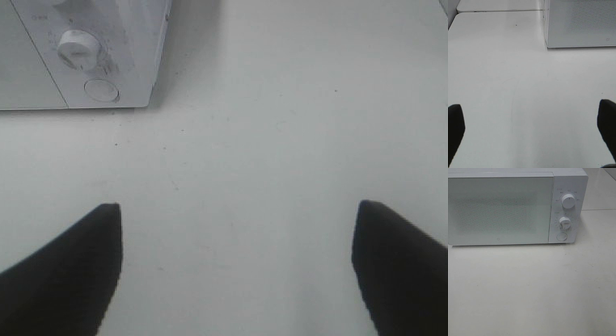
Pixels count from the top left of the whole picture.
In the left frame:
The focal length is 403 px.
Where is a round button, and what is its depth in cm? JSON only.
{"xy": [102, 91], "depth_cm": 44.4}
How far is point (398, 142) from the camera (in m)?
0.439
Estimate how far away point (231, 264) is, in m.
0.360
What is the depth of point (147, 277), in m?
0.356
